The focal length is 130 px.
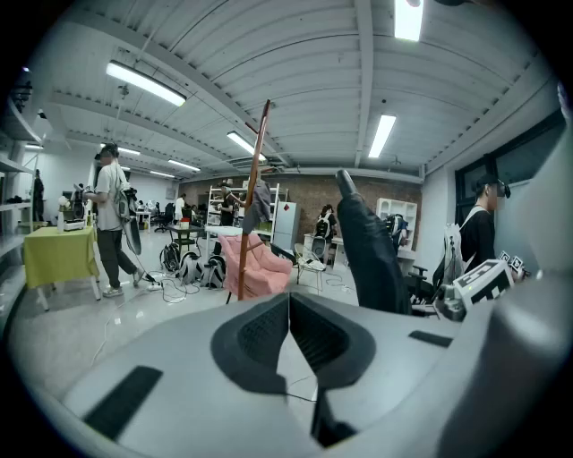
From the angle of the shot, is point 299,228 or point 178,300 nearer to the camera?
point 178,300

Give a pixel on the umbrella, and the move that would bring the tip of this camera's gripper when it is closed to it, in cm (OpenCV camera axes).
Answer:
(366, 255), offset (9.8, -1.7, 5.5)

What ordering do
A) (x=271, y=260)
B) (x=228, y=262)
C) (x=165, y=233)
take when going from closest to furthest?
(x=228, y=262)
(x=271, y=260)
(x=165, y=233)

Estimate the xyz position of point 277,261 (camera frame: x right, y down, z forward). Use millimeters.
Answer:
(-126, 392, 1544)

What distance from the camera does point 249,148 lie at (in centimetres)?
250.6

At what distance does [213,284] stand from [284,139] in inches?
119.58

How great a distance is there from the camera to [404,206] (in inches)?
104.26

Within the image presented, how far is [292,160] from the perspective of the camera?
369.8cm

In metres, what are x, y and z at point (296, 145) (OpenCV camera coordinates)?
(0.206, -1.915, 2.826)

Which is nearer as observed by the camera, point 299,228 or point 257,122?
point 257,122

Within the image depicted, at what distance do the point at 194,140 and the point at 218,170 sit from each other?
2.153 m

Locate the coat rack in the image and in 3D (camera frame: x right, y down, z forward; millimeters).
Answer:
(248, 204), at (-179, -108, 593)

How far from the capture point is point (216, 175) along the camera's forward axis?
4.863 metres

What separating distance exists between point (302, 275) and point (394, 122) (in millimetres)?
2814

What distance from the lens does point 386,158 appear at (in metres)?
2.559

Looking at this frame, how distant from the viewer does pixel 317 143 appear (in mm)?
2627

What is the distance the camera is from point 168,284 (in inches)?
54.26

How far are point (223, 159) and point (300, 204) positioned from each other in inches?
105.77

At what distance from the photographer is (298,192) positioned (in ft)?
12.667
